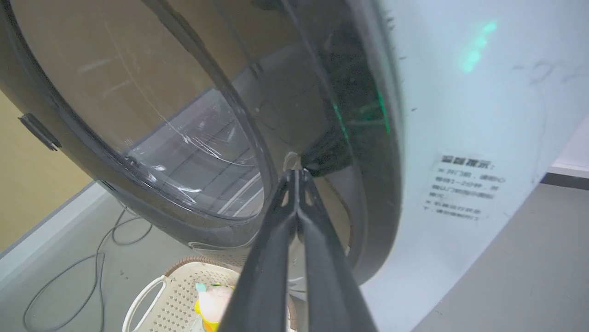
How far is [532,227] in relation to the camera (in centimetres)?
53.4

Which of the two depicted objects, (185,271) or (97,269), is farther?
(97,269)

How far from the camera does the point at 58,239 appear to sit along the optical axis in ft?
2.695

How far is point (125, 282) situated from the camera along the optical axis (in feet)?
2.123

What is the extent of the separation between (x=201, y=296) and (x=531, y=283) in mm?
690

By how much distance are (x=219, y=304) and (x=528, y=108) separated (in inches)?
19.42

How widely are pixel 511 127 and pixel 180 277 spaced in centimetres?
58.8

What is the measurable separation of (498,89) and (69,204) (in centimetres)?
125.7

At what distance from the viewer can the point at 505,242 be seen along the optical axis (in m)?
0.522

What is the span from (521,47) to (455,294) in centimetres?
57.5

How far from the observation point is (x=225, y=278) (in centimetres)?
45.7

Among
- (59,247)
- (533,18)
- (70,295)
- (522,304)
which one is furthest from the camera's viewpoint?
(59,247)

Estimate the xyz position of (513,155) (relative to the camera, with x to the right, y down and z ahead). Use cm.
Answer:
(10.0, -0.4, 10.0)

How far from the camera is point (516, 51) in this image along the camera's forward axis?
7.8 centimetres

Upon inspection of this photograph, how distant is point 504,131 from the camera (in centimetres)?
9.6

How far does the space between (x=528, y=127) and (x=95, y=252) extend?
3.486 ft

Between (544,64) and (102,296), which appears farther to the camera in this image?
(102,296)

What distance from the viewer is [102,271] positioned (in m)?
0.685

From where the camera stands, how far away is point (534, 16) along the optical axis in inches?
2.77

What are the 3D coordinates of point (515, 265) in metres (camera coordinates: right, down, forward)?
(0.500, 0.227, 0.485)

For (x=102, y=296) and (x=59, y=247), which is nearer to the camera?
(x=102, y=296)

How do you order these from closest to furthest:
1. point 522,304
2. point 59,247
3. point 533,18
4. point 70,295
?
point 533,18 → point 522,304 → point 70,295 → point 59,247

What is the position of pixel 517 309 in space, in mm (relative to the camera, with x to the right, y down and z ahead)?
(456, 295, 431)
